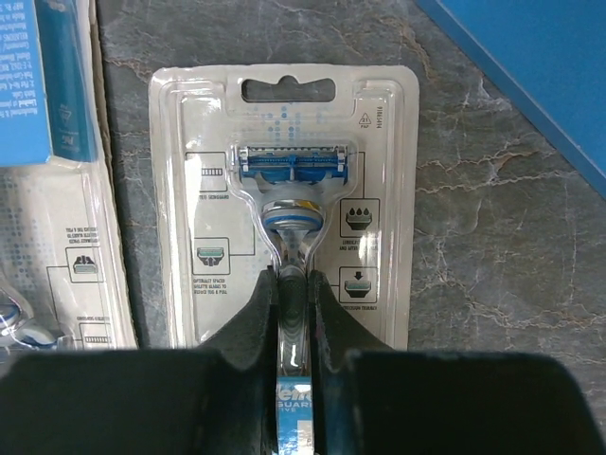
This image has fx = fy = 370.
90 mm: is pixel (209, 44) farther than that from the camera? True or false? true
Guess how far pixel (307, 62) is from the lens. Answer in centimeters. 14.2
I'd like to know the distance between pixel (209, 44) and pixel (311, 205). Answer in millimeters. 74
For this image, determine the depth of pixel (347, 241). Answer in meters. 0.153
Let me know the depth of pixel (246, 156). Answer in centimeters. 14.0
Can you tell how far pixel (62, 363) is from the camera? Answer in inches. 1.3
